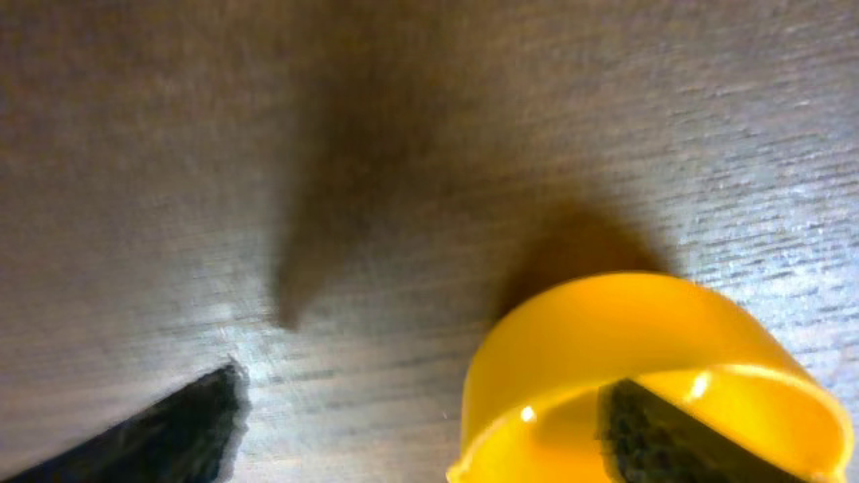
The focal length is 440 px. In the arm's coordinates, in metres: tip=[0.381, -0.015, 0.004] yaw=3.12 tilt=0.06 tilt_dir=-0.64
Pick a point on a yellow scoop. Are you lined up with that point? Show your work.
Yellow scoop: at (642, 328)
Where the gripper would land: (429, 351)
Offset right in the picture ≈ 0.035 m
Offset up in the picture ≈ 0.030 m
Picture right, in the arm's axes = (cos(yaw), sin(yaw)) = (cos(3.12), sin(3.12)) = (-1.000, 0.022)
Picture up, in the arm's axes = (-sin(yaw), cos(yaw)) = (-0.022, -1.000)
Move = offset right * picture right + offset up * picture up = 0.035 * (-1.000, 0.022) + 0.030 * (-0.022, -1.000) = (-0.036, -0.029) m
New position = tip + move = (0.381, -0.015) + (-0.036, -0.029) = (0.345, -0.044) m
Length of the move = sqrt((-0.036)^2 + (-0.029)^2) = 0.046 m
Lined up (within 0.02 m)? 0.046 >= 0.02, so no
